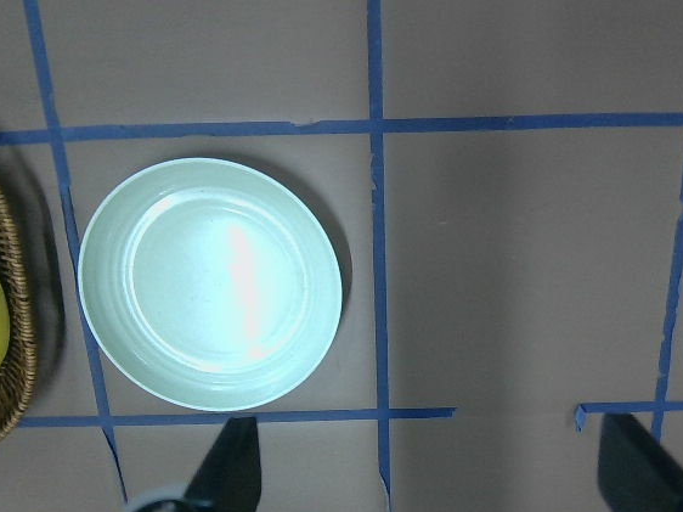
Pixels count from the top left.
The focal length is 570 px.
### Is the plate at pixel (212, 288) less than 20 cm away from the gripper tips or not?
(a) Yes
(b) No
(b)

